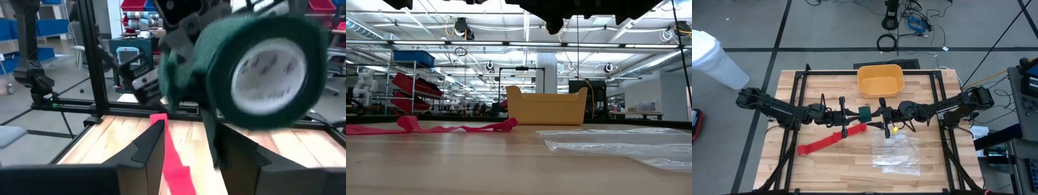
The horizontal offset in the image from the tool tip to the green roll seen at 254,70 is 22 millimetres to the right.
Measured in the wrist cam image, the green roll seen at 254,70's vertical distance from the end effector's aim line is 41 millimetres up.
